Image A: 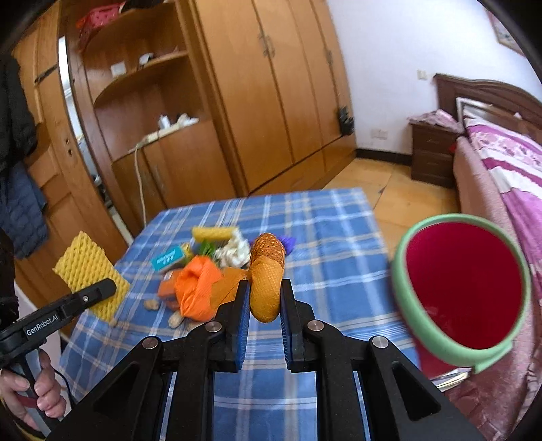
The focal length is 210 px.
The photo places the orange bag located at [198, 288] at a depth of 23.1 cm.
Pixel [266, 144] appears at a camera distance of 103.9 cm.
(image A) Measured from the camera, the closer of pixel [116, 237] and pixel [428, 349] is pixel [428, 349].
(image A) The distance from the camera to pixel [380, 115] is 161.3 cm.
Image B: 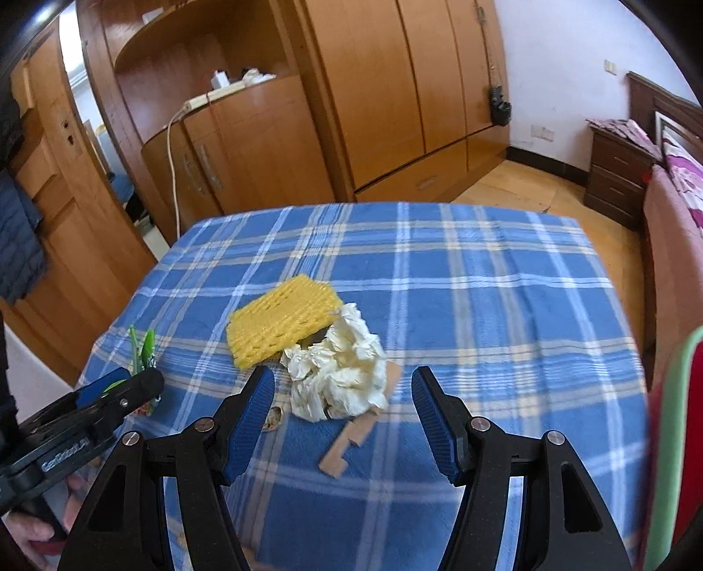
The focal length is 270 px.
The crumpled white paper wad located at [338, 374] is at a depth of 12.9 cm.
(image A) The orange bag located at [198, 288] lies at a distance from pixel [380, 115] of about 221.0 cm.
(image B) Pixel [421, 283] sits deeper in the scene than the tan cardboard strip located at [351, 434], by 7.7 cm.
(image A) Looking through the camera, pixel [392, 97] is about 141.6 cm away.
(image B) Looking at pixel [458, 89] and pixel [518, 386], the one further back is pixel [458, 89].
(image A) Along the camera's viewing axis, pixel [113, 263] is 84.2 cm out.
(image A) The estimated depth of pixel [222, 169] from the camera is 96.4 cm.
